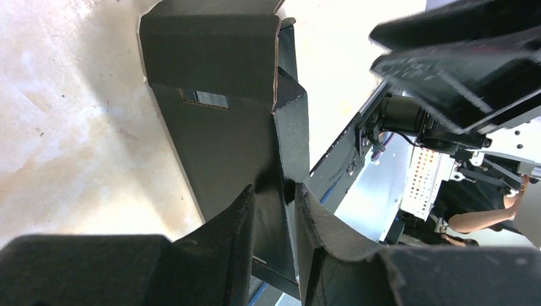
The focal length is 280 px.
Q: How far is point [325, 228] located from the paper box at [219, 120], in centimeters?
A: Around 7.2 cm
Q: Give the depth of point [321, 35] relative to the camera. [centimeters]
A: Around 27.8 cm
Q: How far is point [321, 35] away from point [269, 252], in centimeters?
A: Around 21.1 cm
